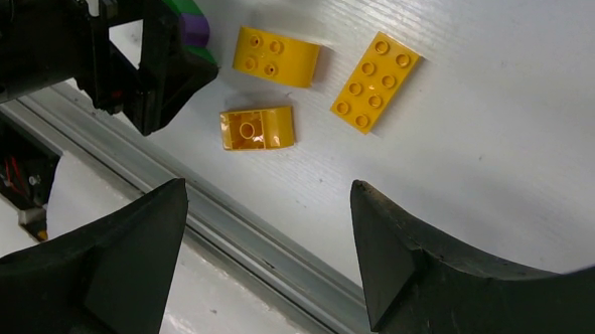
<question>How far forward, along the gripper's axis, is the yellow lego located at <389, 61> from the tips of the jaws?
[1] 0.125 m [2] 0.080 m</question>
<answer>1</answer>
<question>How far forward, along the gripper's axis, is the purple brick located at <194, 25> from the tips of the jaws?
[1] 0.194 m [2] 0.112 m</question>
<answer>1</answer>
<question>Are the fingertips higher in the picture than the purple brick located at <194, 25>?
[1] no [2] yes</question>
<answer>1</answer>
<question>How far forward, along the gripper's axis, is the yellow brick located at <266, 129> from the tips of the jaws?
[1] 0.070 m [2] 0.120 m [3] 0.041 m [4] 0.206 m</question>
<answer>2</answer>
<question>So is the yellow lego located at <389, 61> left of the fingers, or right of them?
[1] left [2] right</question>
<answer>2</answer>
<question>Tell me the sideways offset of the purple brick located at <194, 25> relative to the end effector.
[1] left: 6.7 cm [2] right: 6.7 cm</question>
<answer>1</answer>
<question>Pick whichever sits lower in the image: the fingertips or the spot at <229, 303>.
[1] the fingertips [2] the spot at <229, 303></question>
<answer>2</answer>
